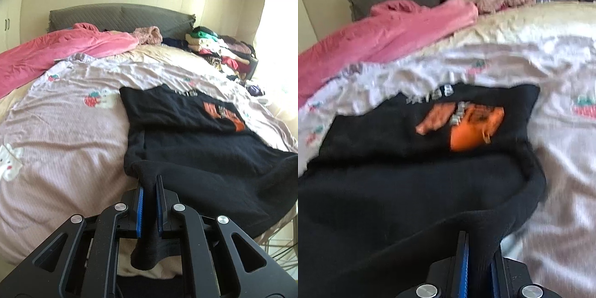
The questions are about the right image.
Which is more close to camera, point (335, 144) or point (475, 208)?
point (475, 208)
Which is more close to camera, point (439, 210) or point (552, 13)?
point (439, 210)
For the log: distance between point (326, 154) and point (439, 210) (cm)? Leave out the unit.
25.4
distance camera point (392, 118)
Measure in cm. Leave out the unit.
43.9
